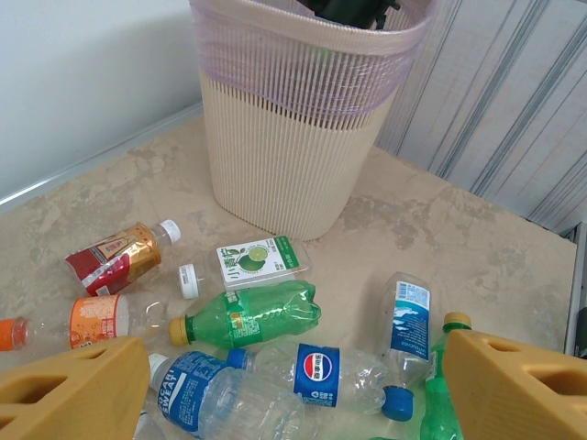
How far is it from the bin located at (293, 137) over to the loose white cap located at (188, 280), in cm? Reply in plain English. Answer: From the bin located at (293, 137) to the loose white cap located at (188, 280) it is 19.9 centimetres.
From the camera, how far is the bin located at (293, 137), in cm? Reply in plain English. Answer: The distance from the camera to the bin located at (293, 137) is 39.0 centimetres.
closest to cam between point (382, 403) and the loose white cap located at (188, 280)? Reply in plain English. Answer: In the depth comparison of point (382, 403) and the loose white cap located at (188, 280), the closer one is point (382, 403).
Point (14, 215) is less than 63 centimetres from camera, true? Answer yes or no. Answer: yes
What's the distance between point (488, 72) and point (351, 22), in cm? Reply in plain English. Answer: The distance separating point (488, 72) and point (351, 22) is roughly 36.1 centimetres.
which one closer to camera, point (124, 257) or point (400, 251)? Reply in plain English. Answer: The nearer to the camera, of point (124, 257) and point (400, 251), is point (124, 257).
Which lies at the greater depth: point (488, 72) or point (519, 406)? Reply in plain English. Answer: Given point (488, 72) and point (519, 406), the farther one from the lens is point (488, 72).
